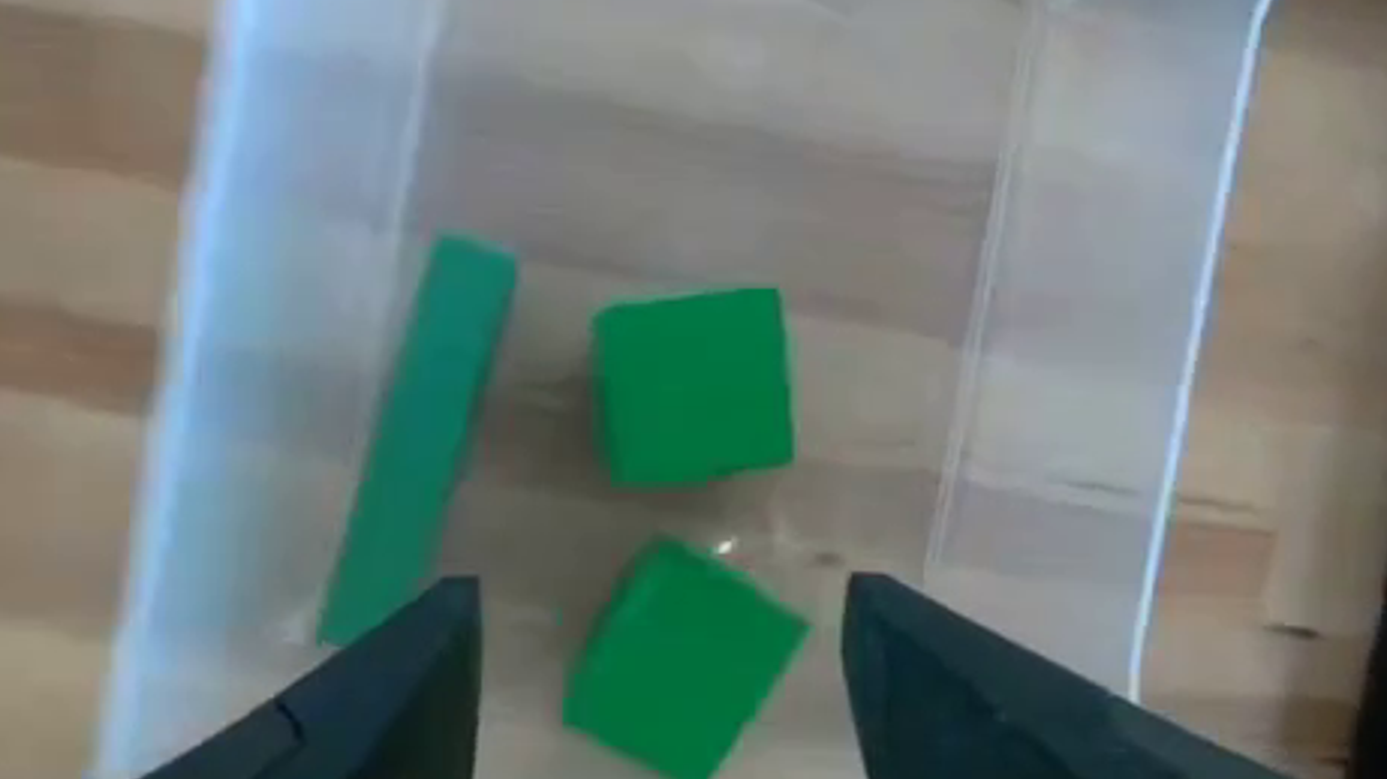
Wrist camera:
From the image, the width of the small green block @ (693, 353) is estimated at 3.1 centimetres.
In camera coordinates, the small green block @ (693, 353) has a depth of 16.1 centimetres.
